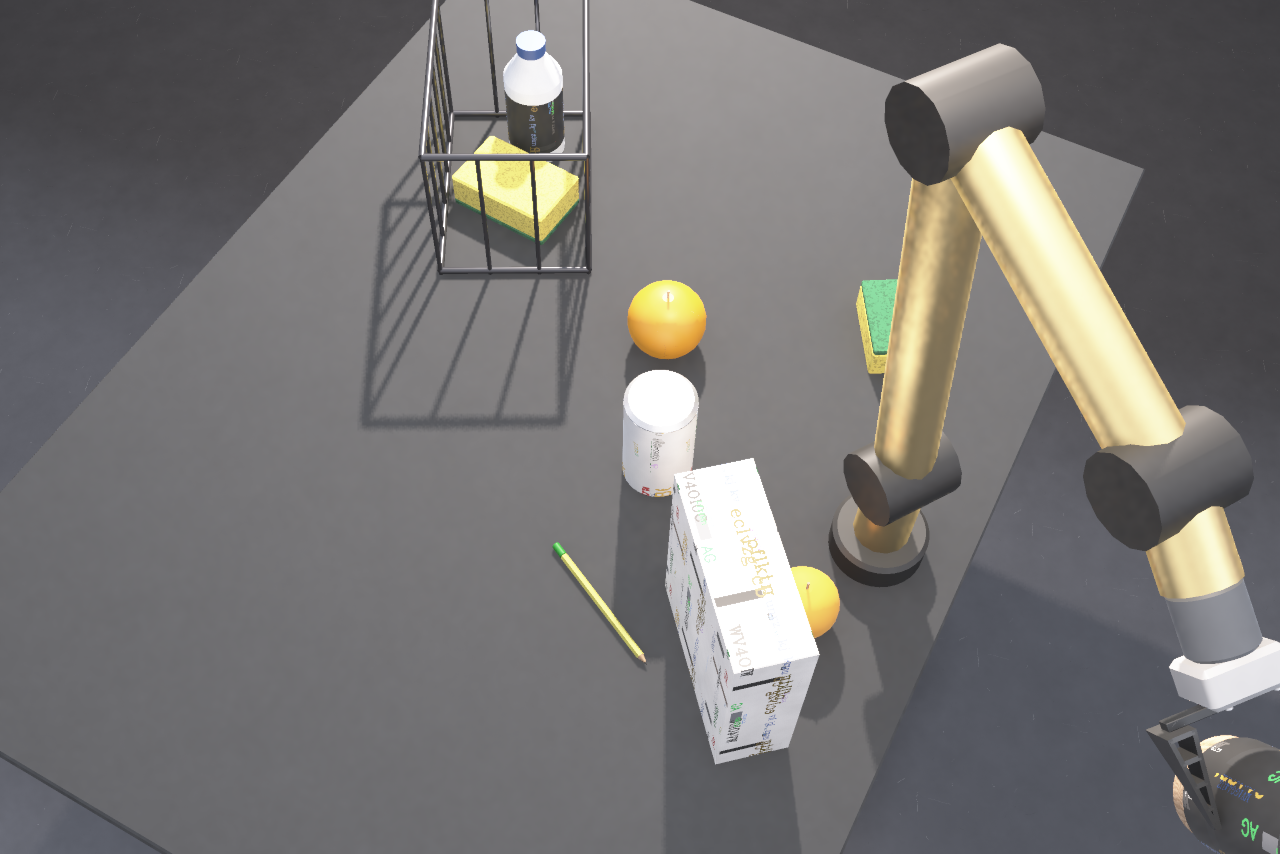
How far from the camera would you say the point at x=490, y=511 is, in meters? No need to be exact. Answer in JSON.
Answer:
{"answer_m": 1.26}
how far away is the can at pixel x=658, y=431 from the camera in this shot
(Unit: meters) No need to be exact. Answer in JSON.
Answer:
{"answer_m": 1.17}
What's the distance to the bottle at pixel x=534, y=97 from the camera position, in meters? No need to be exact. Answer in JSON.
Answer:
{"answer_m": 1.41}
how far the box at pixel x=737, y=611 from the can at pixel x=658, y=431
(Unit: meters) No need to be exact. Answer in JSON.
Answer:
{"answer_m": 0.23}
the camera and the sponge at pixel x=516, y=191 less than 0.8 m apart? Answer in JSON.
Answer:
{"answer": false}
